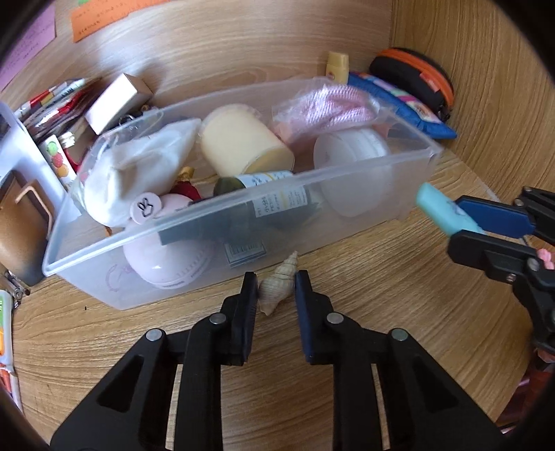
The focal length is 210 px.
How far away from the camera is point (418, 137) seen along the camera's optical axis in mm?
119

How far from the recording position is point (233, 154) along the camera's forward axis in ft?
0.47

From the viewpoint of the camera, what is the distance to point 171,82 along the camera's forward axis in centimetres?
22.6

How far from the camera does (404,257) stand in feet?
0.49

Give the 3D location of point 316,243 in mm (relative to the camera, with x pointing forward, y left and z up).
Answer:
(149, -27, -13)

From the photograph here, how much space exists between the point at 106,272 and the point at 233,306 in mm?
71

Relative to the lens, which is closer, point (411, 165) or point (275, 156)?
point (411, 165)

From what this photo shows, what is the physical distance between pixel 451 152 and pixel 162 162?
40.5 cm

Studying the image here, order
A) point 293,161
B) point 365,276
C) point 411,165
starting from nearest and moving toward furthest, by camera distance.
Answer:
point 411,165 → point 365,276 → point 293,161

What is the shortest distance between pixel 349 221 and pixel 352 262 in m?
0.03

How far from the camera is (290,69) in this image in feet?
0.91

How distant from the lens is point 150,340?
61mm

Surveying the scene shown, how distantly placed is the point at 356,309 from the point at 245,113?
170 mm

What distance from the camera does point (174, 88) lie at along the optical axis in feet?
0.77

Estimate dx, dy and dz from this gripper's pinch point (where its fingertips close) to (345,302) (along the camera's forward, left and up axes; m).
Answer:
(0.000, -0.045, -0.017)

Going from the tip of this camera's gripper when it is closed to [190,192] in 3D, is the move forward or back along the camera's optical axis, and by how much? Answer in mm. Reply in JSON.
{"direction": "forward", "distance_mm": 30}

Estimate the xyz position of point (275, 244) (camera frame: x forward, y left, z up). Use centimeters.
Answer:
(12.6, 0.1, -1.1)

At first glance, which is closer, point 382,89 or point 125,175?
point 125,175

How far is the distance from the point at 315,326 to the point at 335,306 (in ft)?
0.19

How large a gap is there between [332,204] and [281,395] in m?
0.12

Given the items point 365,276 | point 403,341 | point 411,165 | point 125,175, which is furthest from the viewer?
point 365,276

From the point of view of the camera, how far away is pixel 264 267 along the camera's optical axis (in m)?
0.15

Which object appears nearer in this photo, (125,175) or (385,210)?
(125,175)

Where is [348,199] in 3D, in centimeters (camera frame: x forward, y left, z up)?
(11.5, -4.0, 1.4)

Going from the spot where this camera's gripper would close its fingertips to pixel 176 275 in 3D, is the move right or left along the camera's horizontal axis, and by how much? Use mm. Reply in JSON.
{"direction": "left", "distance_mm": 59}

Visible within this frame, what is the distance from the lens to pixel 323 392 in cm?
9.4

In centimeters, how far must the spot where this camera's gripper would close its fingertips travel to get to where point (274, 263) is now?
1.9
